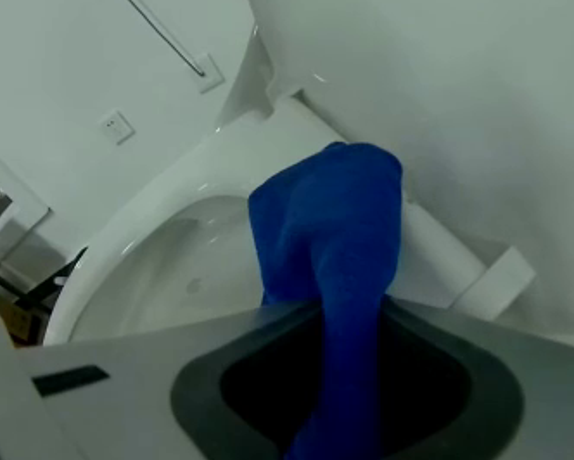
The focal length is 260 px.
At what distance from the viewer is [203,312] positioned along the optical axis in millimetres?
351

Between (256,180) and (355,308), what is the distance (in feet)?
0.47

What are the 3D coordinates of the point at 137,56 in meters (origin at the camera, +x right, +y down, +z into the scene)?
(-0.453, -0.458, 0.617)

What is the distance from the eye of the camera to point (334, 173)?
0.12 metres

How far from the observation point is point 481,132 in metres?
0.07

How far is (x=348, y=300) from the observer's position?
0.324 feet

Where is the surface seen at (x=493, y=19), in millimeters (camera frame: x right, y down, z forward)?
(54, -55, 41)

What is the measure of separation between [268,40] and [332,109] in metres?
0.13

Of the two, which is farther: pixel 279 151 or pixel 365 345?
pixel 279 151

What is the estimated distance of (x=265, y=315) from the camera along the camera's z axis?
0.10 m

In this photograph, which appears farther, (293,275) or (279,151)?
(279,151)

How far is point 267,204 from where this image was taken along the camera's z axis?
138 millimetres

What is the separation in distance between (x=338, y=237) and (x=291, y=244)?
0.02 meters

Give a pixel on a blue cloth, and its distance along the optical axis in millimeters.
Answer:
[332, 246], 105 millimeters

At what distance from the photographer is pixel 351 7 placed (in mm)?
94

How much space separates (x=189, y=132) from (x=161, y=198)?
24.36 inches

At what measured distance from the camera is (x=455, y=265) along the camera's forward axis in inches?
3.72
